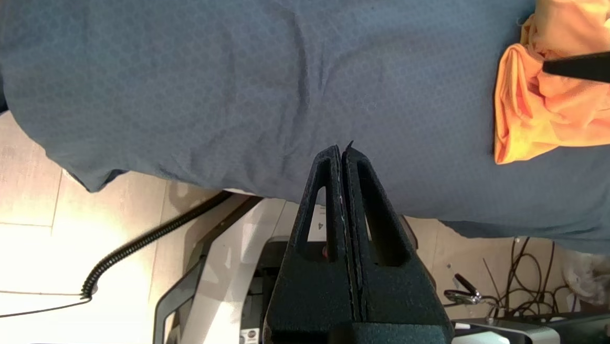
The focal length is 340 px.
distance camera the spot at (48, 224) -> 72.7 cm
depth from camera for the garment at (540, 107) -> 34.5 cm
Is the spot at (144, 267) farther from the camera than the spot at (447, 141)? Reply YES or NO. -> YES
